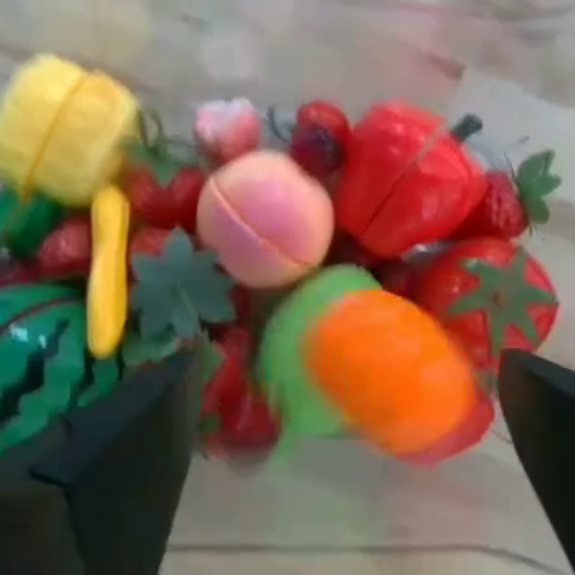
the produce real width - 4.7 cm
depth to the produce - 19.8 cm
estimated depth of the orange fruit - 17.5 cm
